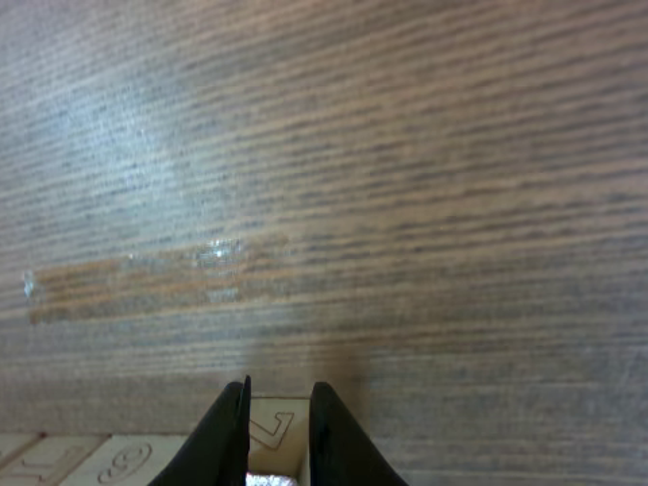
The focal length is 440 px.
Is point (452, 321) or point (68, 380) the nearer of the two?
point (452, 321)

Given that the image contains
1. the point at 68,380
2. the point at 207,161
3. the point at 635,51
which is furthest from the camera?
the point at 68,380

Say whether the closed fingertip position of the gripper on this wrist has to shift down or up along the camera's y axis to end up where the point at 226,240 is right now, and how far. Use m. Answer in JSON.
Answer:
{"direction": "up", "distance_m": 0.035}

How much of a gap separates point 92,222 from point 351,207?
0.076 meters

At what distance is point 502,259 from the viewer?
4.03 inches

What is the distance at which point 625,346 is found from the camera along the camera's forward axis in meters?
0.101

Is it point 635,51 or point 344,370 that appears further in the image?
point 344,370

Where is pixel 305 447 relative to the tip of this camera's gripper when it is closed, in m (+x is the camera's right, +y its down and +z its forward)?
(0.005, 0.015, 0.012)

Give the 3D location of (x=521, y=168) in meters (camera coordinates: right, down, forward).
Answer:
(0.042, -0.016, 0.098)

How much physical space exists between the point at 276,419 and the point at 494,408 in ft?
0.177

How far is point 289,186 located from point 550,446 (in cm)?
8.7

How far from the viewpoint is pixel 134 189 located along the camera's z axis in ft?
0.384

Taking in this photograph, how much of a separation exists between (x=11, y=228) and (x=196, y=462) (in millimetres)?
112

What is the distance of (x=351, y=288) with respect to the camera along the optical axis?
11.0 centimetres

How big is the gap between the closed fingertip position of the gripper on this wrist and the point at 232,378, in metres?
0.032

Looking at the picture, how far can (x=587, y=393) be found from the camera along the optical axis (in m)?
0.104

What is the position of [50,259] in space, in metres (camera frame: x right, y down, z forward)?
(-0.084, 0.005, 0.127)

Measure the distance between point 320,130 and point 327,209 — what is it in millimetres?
19

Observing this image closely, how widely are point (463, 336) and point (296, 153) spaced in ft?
0.194

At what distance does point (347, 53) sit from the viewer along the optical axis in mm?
101

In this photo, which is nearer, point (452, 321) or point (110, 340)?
point (452, 321)

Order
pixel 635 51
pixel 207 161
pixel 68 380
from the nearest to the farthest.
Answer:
pixel 635 51
pixel 207 161
pixel 68 380

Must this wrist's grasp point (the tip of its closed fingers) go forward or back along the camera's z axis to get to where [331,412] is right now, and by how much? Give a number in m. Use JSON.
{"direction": "back", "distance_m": 0.018}

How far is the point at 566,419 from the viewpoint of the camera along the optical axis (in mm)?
106

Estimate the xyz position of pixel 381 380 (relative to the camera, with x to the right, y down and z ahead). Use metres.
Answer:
(0.014, 0.035, 0.113)

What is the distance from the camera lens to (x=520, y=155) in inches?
3.85

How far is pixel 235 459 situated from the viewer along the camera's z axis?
0.073 metres
